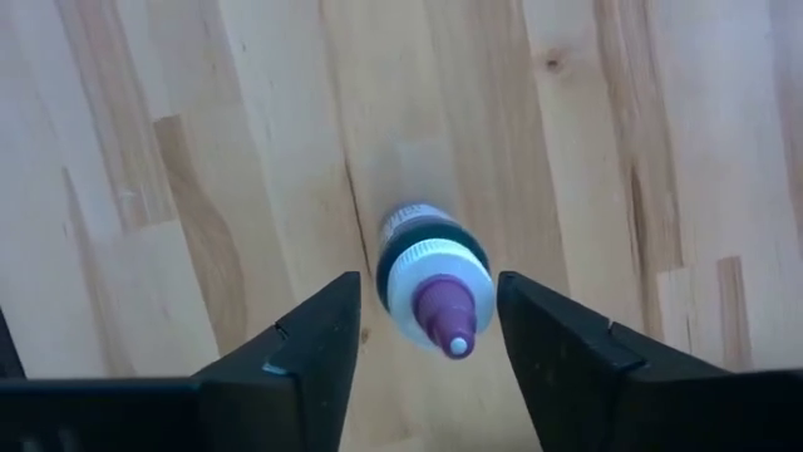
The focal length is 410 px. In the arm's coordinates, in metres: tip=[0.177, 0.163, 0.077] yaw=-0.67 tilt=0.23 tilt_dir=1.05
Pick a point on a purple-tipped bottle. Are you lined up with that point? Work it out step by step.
Purple-tipped bottle: pixel (432, 288)
Where the gripper would land: (439, 295)
Offset right in the image: about -0.003 m
Offset up in the image: about 0.005 m
Image right, in the arm's axes = (cos(yaw), sin(yaw)) = (cos(-0.67), sin(-0.67)) = (0.784, -0.621)
Image up, in the arm's axes = (-sin(yaw), cos(yaw)) = (0.621, 0.784)
Move = offset right * image right + offset up * image up = -0.003 * (0.784, -0.621) + 0.005 * (0.621, 0.784) = (0.001, 0.006) m
Goal = tip + move = (0.177, 0.163) + (0.001, 0.006) = (0.178, 0.169) m
Length of the move = sqrt(0.001^2 + 0.006^2) = 0.006 m
Lined up (within 0.02 m)? 0.006 < 0.02, so yes
